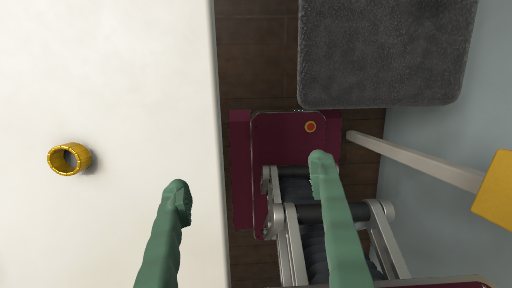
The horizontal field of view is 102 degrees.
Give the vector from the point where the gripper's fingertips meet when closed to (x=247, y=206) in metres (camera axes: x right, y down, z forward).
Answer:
(-0.037, 0.280, 0.853)

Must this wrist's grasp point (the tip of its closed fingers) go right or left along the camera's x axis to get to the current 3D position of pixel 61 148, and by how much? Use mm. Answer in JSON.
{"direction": "left", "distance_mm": 292}

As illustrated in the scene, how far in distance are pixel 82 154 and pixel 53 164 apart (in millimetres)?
45

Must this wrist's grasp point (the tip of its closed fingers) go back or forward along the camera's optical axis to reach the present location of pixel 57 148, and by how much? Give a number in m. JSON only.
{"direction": "forward", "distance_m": 0.146}

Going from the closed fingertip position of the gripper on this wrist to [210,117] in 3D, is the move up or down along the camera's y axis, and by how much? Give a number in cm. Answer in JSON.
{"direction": "up", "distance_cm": 7.1}

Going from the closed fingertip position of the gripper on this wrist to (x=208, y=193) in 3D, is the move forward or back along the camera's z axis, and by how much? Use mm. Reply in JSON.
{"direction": "forward", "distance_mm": 202}

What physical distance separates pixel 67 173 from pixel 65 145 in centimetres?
4.5

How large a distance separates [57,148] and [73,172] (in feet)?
0.14

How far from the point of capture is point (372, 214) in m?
0.44

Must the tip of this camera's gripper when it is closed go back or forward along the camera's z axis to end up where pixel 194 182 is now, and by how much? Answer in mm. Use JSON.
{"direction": "forward", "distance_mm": 196}

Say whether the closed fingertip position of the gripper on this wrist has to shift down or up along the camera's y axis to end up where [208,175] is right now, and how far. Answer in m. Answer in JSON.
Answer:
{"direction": "down", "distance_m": 0.028}

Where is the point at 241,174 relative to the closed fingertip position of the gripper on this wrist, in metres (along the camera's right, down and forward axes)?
(-0.063, 0.117, 0.816)

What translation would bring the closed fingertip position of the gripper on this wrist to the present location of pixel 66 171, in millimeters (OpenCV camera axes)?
(-297, 16, 161)

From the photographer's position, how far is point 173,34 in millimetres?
313

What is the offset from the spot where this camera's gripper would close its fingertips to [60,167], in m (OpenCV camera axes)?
(-0.307, 0.010, 0.162)

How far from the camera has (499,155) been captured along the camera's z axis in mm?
374

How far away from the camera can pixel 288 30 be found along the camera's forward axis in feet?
3.41

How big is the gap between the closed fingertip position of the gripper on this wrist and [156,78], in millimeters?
252

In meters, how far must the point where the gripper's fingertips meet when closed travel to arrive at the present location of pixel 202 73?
0.22

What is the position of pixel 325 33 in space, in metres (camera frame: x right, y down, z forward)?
(0.178, -0.282, 0.532)
